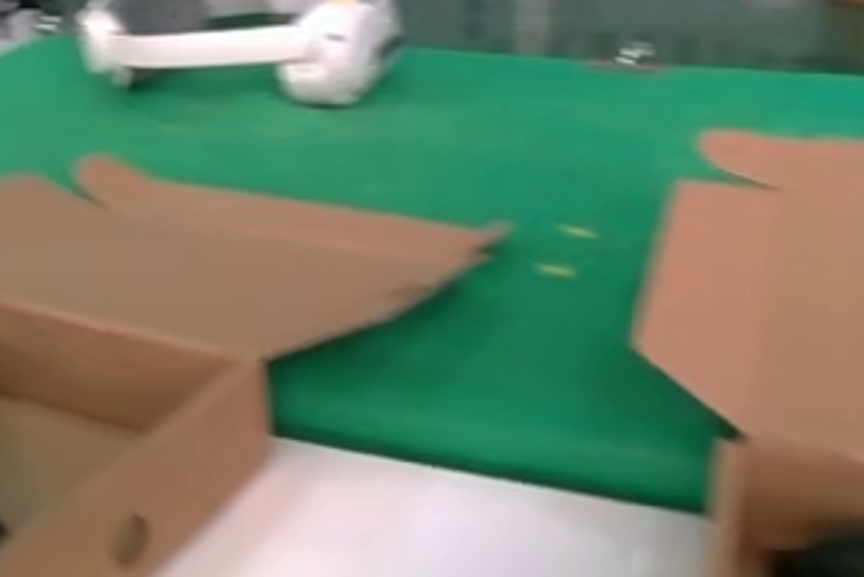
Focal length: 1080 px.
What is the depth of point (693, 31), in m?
3.78
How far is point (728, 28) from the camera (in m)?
3.79
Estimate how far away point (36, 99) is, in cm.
88.3
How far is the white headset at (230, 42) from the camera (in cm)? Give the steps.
True size ~ 25.2 cm
Opposite edges: (80, 40), (397, 46)
Size in pixels = sqrt((397 - 80)**2 + (46 - 40)**2) = 317 px
Distance = focal length * true size / size in pixels = 1080 * 25.2 / 317 = 85.9 cm
